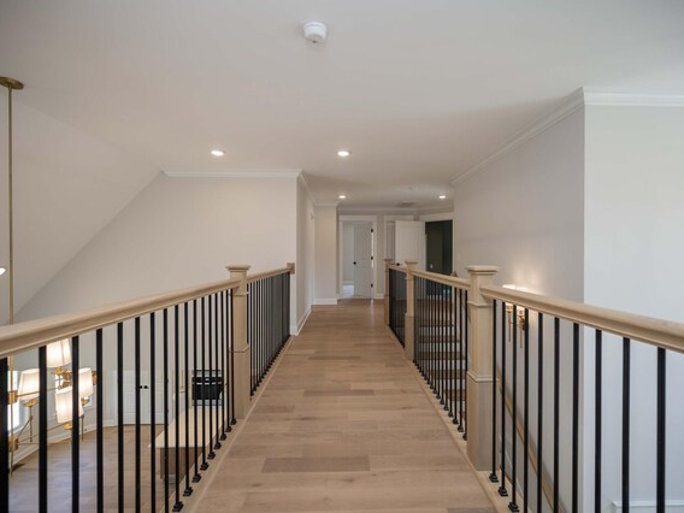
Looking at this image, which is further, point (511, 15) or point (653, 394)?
point (653, 394)

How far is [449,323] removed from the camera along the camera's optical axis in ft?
9.67

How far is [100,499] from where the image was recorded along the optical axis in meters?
1.04

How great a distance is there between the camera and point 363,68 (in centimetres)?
210

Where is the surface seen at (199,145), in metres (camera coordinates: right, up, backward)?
(-1.50, 1.17, -3.60)

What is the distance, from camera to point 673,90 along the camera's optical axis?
7.57 feet

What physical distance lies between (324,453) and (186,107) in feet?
8.77

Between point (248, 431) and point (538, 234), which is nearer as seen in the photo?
point (248, 431)

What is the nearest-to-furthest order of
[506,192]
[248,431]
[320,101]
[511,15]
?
[511,15] < [248,431] < [320,101] < [506,192]

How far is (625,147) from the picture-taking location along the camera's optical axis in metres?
2.39

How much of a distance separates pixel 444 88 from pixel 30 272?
5.08 metres

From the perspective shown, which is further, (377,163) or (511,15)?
(377,163)

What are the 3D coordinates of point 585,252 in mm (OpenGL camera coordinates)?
(1794, 30, -2411)

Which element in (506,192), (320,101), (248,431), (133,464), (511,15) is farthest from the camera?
(133,464)

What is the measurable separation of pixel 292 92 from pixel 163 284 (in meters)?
3.47

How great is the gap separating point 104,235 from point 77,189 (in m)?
1.01

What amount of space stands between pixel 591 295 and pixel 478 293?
1.34 metres

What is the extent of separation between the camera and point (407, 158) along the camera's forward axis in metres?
4.03

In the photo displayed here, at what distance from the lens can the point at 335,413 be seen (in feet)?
7.64

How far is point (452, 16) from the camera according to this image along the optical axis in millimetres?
1647

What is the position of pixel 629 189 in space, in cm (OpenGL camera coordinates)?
(211, 49, -239)

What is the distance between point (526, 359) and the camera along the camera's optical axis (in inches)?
44.4

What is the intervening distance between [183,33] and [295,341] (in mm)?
3366
